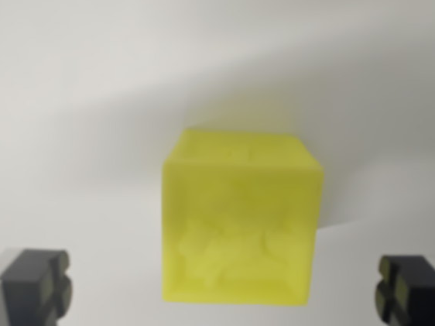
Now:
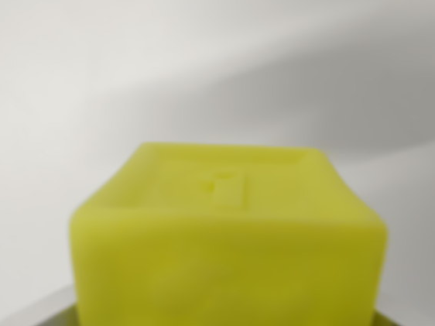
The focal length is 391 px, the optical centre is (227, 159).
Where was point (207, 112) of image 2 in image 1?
hidden
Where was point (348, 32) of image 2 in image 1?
[382, 60]
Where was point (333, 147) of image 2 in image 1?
[359, 195]
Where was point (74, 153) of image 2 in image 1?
[46, 195]
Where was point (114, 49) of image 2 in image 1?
[97, 74]
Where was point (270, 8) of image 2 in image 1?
[288, 29]
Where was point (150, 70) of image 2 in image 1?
[140, 99]
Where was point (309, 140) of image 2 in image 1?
[330, 186]
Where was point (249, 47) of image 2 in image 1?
[261, 75]
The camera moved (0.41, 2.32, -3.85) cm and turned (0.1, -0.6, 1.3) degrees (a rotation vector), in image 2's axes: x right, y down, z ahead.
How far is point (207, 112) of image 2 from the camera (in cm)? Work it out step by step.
Match in image 1: hidden, so can't triangulate
Depth ≈ 22.4 cm
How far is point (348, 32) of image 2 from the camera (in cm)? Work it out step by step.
Match in image 1: (382, 60)
Lens distortion: small
Without the rotation = (382, 60) rotated by (-0.1, 0.6, -1.3) degrees = (384, 57)
Parallax in x = 384 - 348 = 36 px
Pixels from centre = 384 - 227 = 157 px
Depth = (focal length * move right - pixels from centre * move ahead) / parallax = (391 * 0.41 - 157 * (-3.85)) / 36 = (160.31 - (-604.45)) / 36 = 764.76 / 36 = 21.2 cm
